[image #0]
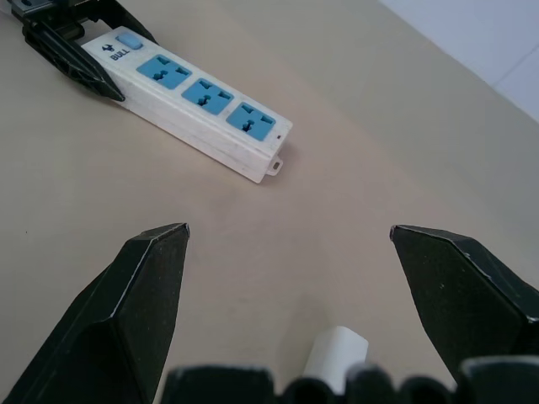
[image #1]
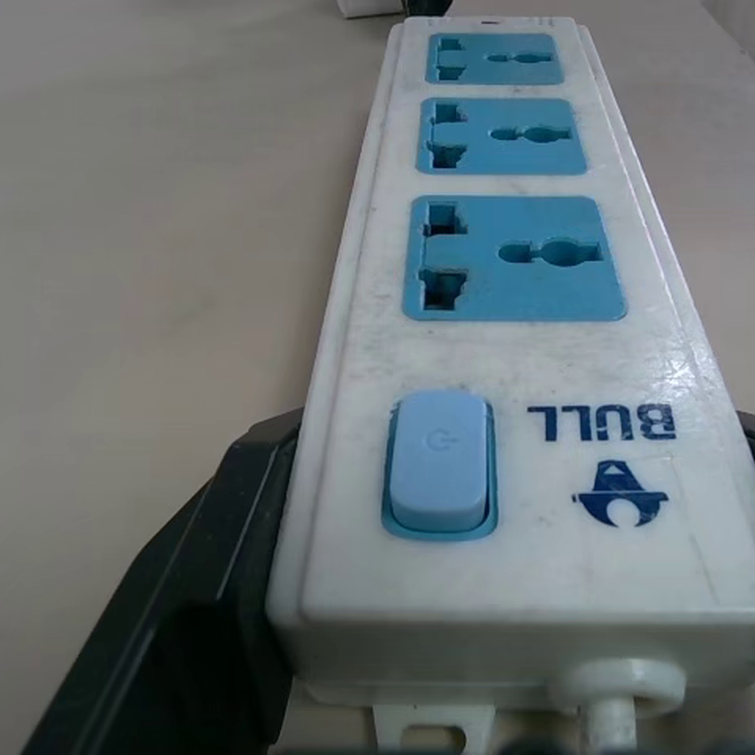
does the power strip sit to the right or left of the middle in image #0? Left.
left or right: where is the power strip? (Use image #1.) Right.
